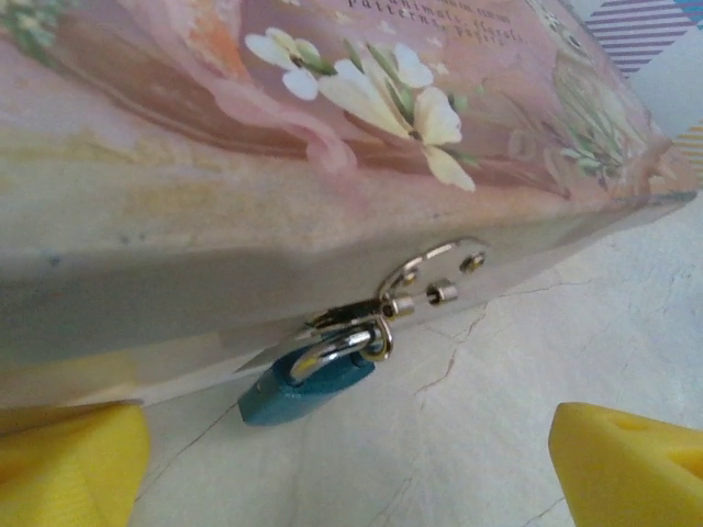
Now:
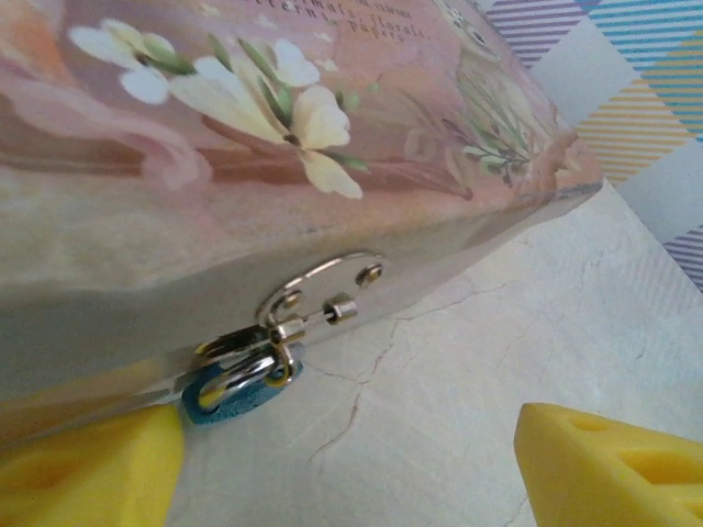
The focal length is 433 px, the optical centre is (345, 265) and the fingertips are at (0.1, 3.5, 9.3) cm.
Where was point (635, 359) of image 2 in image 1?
out of view
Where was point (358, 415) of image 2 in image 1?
[454, 367]
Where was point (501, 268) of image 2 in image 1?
[588, 265]
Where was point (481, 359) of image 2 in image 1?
[565, 343]
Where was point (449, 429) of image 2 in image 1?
[533, 397]
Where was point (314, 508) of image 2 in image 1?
[417, 434]
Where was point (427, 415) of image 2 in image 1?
[514, 380]
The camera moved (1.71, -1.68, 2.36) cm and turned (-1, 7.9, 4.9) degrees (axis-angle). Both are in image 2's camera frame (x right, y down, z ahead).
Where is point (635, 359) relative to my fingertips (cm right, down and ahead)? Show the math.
Same point in image 1: out of view, so can't triangulate
Depth ≈ 28.1 cm
Right of the camera ≈ 19.1 cm
Down from the camera ≈ 6.2 cm
Offset = (right, down, depth) - fingertips = (19.1, 6.2, 28.1) - (0.1, 3.5, 9.3) = (19.0, 2.7, 18.8) cm
Is that point where the fingertips would close? no
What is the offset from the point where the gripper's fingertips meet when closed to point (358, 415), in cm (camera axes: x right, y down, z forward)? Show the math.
Same point in image 1: (454, 367)
Lens distortion: small
With the camera's turn undone = (454, 367) rotated by (1, -7.9, -4.9) degrees = (400, 350)
Disparity in y = 350 - 415 = -65 px
Pixels from centre = 350 - 265 = 85 px
Depth = (focal length × move down - pixels from centre × move ahead) / disparity = (433 × (-1.68) - 85 × 2.36) / (-65) = (-727.44 - 200.6) / (-65) = -928.04 / (-65) = 14.3 cm
Right of the camera = (x - centre x) × depth / focal length = (358 - 345) × 14.3 / 433 = 0.4 cm
Down from the camera = (y - centre y) × depth / focal length = (415 - 265) × 14.3 / 433 = 5.0 cm
Offset = (right, down, depth) - fingertips = (0.4, 5.0, 14.3) - (0.1, 3.5, 9.3) = (0.3, 1.5, 5.0) cm
Is that point where the fingertips would close? no
